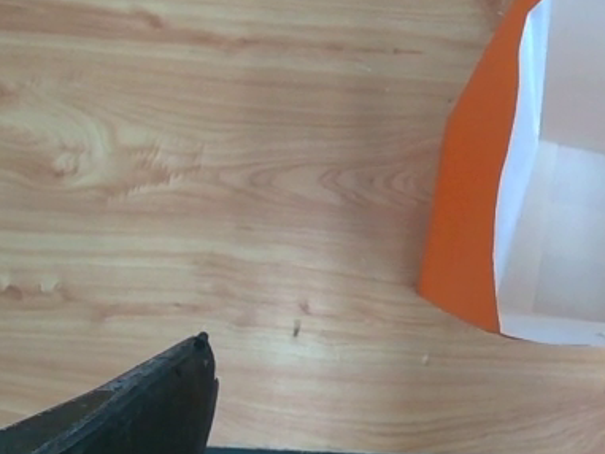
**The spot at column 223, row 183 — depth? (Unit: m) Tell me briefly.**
Somewhere near 0.437m.

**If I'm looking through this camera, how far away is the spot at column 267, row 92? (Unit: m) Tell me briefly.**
I'd estimate 0.437m.

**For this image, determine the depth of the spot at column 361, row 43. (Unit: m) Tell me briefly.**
It's about 0.433m away.

